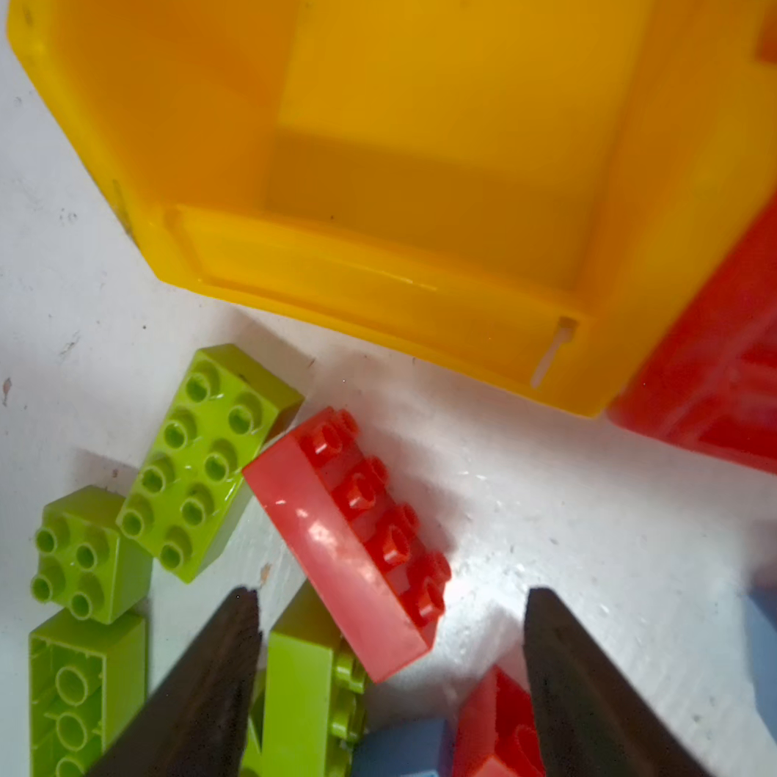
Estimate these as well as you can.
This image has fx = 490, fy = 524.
How far are the pincers' tips from the green brick seen at (86, 659)?
A. 4 inches
B. 8 inches
C. 5 inches
D. 11 inches
Answer: C
How far are the pincers' tips from the yellow container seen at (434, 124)?
A. 5 inches
B. 8 inches
Answer: A
Quick check: fingertips to the red lego seen at (380, 579), along the approach axis, how far?
A. 1 inch
B. 2 inches
Answer: A
Does the extended centerline of the gripper come within 1.4 inches of the red lego seen at (380, 579)?
A. No
B. Yes
Answer: B
